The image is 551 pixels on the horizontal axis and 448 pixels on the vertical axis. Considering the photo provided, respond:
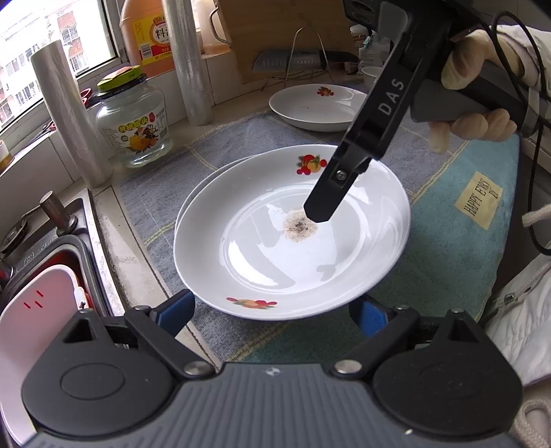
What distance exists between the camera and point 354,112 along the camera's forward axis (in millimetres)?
397

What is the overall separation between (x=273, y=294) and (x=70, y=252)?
0.942ft

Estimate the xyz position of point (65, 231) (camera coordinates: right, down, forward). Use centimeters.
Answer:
(-29.9, -0.1, 28.2)

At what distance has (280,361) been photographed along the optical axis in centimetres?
16.8

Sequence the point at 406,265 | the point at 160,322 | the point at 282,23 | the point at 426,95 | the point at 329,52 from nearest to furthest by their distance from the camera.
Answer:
the point at 160,322 < the point at 426,95 < the point at 406,265 < the point at 282,23 < the point at 329,52

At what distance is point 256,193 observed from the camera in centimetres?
23.2

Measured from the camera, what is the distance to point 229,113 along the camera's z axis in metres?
0.45

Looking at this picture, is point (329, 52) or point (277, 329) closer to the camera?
point (277, 329)

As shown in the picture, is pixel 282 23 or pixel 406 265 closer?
pixel 406 265

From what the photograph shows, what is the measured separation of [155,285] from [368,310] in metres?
0.19

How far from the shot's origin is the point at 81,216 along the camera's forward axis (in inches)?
12.05

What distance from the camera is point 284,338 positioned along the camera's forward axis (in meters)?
0.17

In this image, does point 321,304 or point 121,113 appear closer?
point 321,304

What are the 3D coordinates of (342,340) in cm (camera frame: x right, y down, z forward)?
(5.1, 8.0, 17.1)

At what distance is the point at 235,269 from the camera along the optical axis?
18.6 cm

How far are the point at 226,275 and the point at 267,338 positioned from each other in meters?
0.06

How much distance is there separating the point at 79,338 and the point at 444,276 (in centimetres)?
26.0

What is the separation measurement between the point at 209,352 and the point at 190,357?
120mm

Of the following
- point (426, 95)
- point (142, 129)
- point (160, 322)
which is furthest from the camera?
point (142, 129)

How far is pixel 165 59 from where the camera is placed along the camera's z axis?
0.36 m

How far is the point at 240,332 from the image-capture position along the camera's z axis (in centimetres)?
17.8

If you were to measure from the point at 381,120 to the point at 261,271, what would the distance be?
12.6cm

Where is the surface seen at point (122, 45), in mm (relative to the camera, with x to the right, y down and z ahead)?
(-317, -394, 363)
